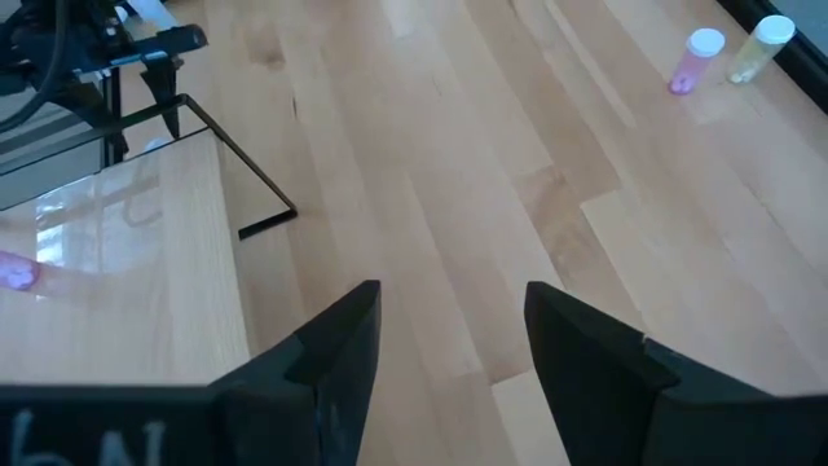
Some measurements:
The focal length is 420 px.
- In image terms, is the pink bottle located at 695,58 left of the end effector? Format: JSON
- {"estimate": false}
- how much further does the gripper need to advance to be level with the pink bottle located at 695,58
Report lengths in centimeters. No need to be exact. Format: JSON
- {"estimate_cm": 31}
